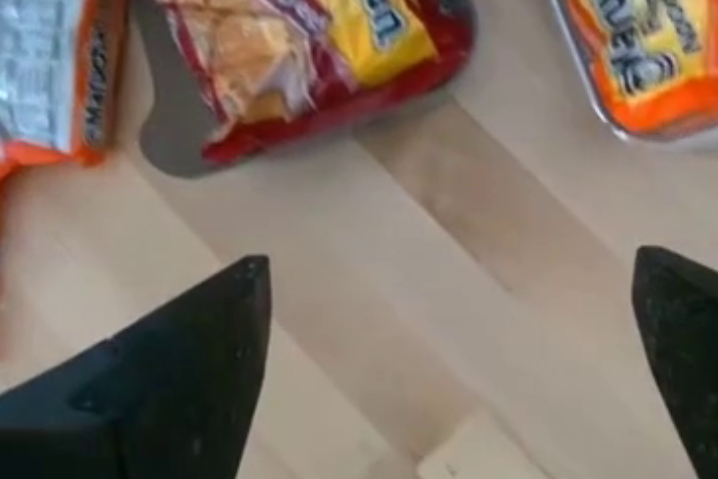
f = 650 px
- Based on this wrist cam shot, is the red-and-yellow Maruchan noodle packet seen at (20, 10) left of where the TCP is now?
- Yes
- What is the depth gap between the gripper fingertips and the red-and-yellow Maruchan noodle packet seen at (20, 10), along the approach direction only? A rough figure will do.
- 9 in
